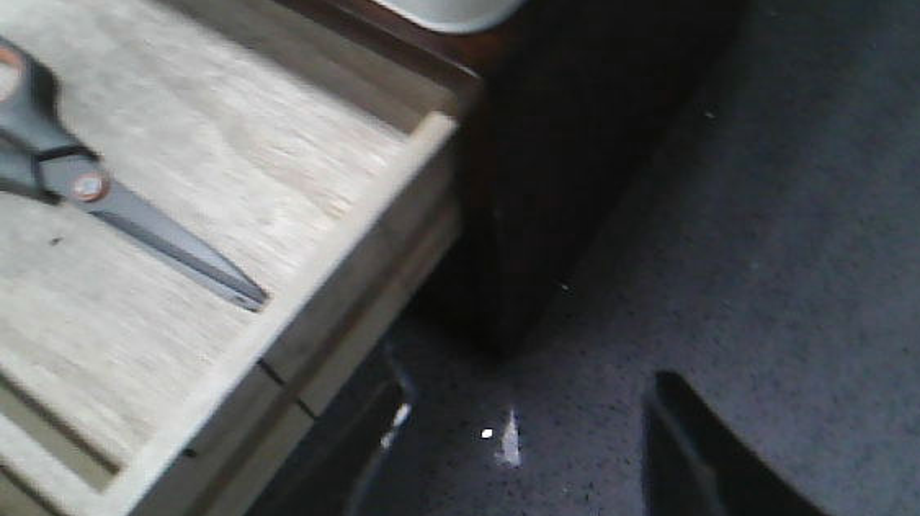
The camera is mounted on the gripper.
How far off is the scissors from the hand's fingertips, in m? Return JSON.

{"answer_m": 0.240}

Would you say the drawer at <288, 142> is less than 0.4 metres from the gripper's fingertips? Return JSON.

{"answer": true}

